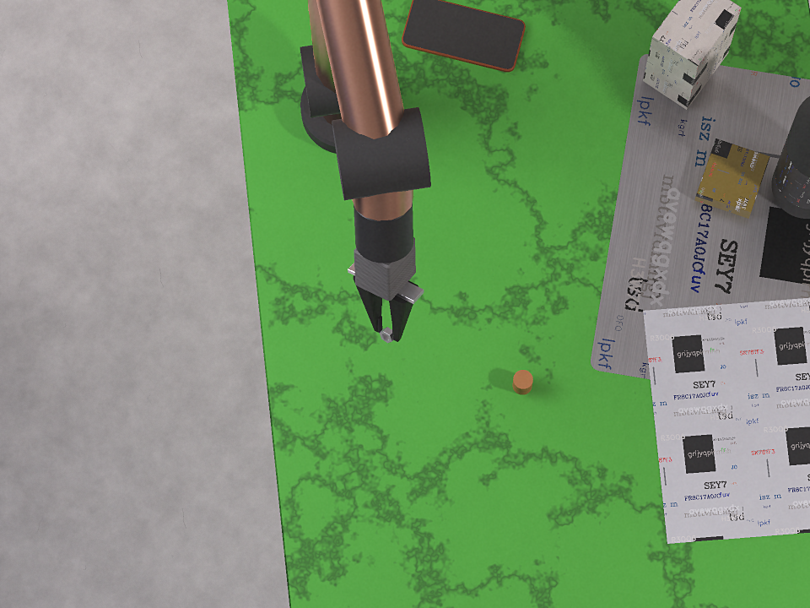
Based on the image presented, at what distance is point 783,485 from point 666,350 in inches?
8.73

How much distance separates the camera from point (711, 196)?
3.495 m

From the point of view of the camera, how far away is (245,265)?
4.384 m

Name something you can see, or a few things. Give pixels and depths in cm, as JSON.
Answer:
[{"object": "cylinder", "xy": [522, 382], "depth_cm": 343.0}]

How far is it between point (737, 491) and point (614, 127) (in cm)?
49.4

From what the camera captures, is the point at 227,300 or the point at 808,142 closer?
the point at 808,142

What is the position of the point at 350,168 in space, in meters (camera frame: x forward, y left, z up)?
(2.980, 0.058, 0.145)

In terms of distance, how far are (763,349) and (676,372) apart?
0.113 metres

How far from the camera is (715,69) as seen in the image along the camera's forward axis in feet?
11.704

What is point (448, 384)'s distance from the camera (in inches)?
136.29

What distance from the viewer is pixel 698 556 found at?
340.1cm

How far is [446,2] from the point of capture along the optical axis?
3591mm

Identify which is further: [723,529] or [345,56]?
[723,529]

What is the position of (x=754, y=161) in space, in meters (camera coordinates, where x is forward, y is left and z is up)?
(3.507, -0.441, 0.179)

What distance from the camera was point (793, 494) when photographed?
134.64 inches

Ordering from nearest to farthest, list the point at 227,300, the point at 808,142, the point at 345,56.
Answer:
1. the point at 345,56
2. the point at 808,142
3. the point at 227,300

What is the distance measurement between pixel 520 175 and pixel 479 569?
1.672 feet

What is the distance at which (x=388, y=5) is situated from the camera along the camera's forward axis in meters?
3.599
